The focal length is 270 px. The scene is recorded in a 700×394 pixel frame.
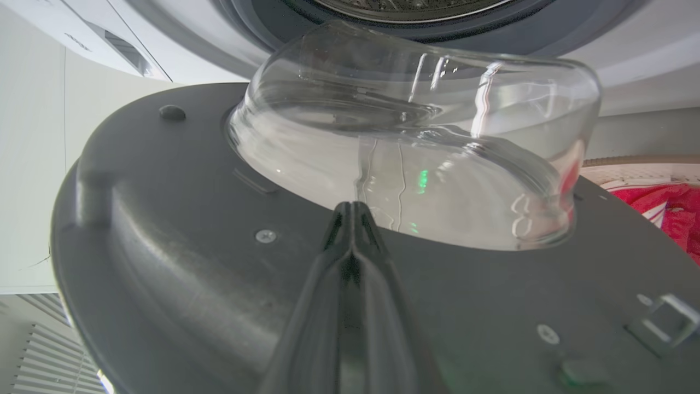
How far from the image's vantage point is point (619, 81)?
0.301 m

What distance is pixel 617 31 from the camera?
23.2 centimetres

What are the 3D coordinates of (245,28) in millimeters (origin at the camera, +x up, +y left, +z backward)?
(177, 110, -285)

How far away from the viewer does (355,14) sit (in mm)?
402

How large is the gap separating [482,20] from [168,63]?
0.412 metres

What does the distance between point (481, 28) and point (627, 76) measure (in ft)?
0.572

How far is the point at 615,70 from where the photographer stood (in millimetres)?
285

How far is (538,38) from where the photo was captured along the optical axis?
0.276 m

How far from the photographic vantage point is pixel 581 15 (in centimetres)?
22.6

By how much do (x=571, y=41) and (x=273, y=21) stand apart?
0.311 m

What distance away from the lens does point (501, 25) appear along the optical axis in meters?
0.318

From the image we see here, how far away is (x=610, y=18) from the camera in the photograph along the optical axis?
8.60 inches

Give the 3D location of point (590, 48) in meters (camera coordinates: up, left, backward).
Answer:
(0.148, -0.247, -0.262)

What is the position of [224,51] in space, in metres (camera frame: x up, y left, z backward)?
(0.183, 0.159, -0.342)

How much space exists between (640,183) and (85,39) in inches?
31.03

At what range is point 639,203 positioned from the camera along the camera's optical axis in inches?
15.61
